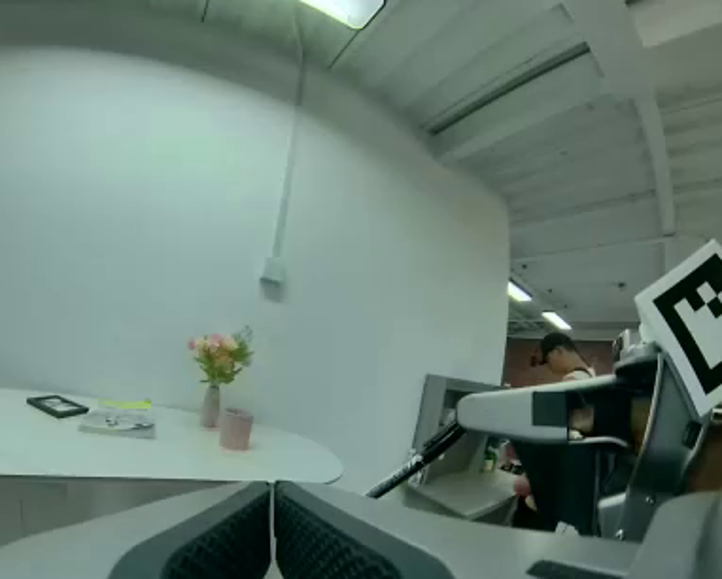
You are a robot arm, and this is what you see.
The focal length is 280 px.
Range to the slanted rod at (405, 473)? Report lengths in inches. Approximately 6.9 in.
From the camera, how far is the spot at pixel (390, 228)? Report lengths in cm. Approximately 162.0 cm.
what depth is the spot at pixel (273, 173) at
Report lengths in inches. Approximately 48.3 in.
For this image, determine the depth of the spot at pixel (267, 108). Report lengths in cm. Approximately 126.1 cm.
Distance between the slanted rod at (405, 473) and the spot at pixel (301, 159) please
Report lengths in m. Approximately 1.405 m.
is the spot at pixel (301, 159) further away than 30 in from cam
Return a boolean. True
